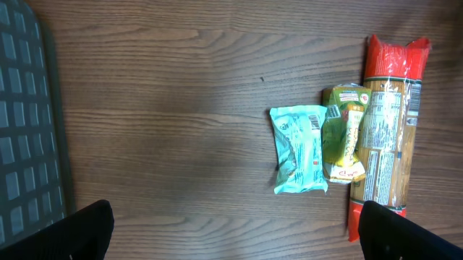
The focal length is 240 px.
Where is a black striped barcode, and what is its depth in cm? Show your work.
Position in the image: (415, 96)
Endpoints: (413, 113), (416, 84)
Size in pixels = √((416 - 413)² + (113 - 84)²) = 29 px
Real size ≈ 4.1 cm
Depth = focal length × real size / size in pixels = 240 × 4.1 / 29 = 33.9 cm
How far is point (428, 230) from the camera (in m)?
0.375
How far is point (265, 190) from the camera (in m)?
0.365
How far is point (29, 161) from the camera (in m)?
0.258
